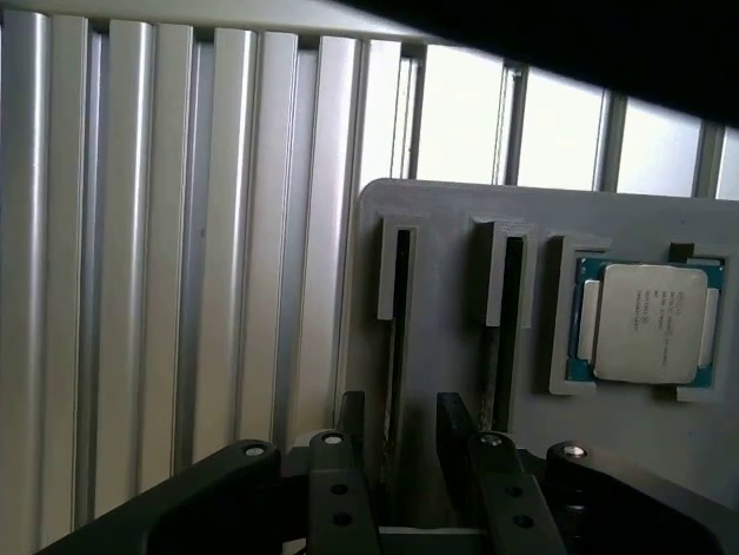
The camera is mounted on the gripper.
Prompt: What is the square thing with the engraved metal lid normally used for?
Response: It is a computer processor, used to run a computer's instructions and calculations.

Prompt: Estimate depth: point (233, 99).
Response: about 18.1 cm

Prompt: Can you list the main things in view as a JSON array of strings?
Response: ["computer processor", "grey slotted holder plate", "ridged metal surface", "black gripper"]

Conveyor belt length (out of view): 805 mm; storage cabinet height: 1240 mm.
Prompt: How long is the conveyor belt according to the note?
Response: The conveyor belt is 805 mm long.

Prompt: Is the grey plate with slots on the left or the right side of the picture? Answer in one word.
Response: Right

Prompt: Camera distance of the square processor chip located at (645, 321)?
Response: about 16.4 cm

